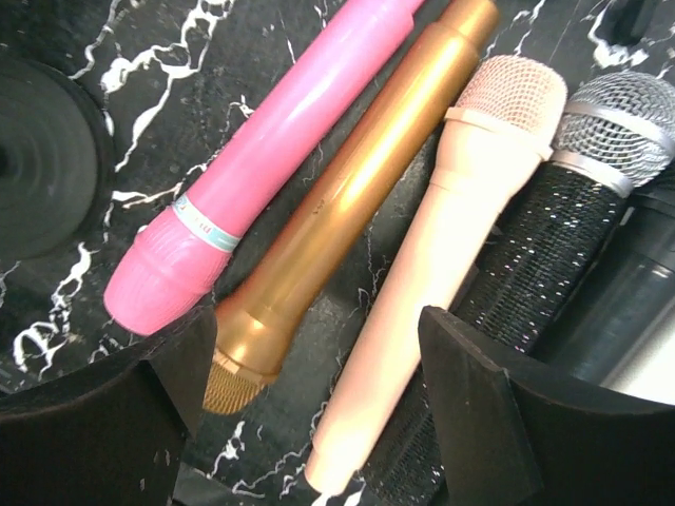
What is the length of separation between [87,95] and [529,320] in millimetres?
257

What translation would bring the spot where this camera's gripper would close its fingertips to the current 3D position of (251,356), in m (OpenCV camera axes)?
(-0.028, 0.031, 0.068)

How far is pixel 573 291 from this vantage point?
0.723ft

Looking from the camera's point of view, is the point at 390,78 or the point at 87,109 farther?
the point at 87,109

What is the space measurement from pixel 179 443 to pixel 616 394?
0.317 feet

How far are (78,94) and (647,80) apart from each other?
27.7 centimetres

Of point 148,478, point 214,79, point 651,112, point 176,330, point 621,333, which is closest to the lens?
point 148,478

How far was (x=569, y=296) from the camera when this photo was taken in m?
0.220

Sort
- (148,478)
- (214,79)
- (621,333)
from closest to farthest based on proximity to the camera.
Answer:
(148,478), (621,333), (214,79)

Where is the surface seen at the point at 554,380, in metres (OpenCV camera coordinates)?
(0.040, 0.024, 0.085)

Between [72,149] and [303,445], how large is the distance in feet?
0.702

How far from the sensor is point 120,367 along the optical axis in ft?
0.298

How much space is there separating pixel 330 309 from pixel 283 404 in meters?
0.064

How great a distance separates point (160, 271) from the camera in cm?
21.3

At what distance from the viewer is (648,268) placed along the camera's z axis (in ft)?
0.681

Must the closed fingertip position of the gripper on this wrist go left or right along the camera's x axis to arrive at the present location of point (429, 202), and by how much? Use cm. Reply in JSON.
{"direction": "right", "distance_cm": 5.6}

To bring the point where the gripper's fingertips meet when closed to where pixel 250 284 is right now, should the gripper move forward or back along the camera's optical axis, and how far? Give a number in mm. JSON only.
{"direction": "forward", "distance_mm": 75}

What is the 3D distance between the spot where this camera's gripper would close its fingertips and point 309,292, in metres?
0.075

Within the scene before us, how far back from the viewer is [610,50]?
0.750 ft

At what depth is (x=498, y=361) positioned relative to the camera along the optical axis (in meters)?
0.095

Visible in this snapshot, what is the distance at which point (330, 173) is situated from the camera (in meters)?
0.220

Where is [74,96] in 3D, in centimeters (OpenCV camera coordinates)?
(-14.3, -8.5, 24.2)

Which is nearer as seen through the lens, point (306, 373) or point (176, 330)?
point (176, 330)

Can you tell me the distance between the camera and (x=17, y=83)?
0.799ft

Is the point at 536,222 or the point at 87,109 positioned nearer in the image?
the point at 536,222

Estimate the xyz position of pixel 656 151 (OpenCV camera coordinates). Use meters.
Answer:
(0.129, -0.041, 0.188)

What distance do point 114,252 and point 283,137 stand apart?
0.124 meters
